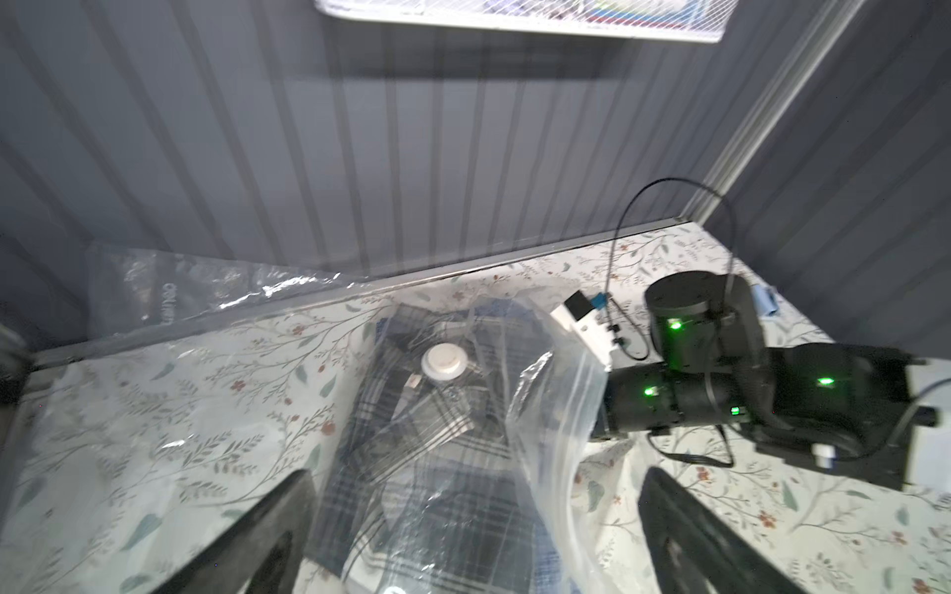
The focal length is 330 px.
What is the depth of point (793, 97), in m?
0.591
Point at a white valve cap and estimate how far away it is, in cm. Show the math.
Position in the image: (444, 360)
Edge pixels: (421, 362), (467, 362)
Apparent size = 467 − 421 = 46 px
Physical size ≈ 5.4 cm
Depth = focal length × physical size / apparent size = 330 × 5.4 / 46 = 38.7 cm
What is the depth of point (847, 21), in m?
0.509
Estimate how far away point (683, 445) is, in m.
0.433
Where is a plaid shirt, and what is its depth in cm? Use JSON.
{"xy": [450, 545], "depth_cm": 30.1}
